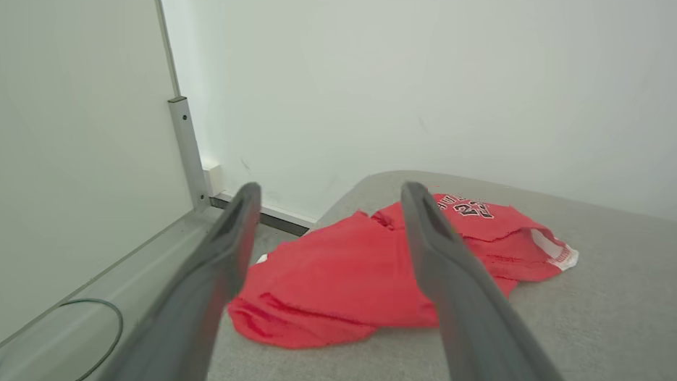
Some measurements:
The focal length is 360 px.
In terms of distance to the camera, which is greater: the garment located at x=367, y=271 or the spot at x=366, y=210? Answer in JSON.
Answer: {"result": "spot at x=366, y=210"}
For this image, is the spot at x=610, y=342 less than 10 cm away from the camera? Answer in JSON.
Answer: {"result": false}
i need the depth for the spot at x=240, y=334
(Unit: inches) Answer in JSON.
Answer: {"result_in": 11.7}
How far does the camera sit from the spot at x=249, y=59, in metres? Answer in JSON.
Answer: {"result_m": 0.780}
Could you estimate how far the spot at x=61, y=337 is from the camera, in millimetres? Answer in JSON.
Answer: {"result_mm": 709}
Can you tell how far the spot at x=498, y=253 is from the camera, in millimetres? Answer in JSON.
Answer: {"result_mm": 305}
